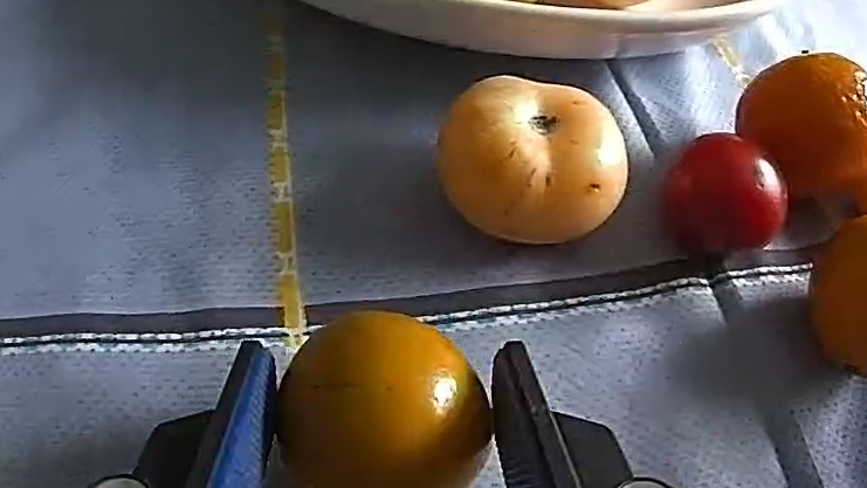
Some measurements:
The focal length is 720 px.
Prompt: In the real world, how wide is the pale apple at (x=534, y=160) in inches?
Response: 1.8 inches

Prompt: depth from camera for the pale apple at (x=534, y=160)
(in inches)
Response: 6.1 inches

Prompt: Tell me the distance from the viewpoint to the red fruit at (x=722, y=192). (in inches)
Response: 6.2 inches

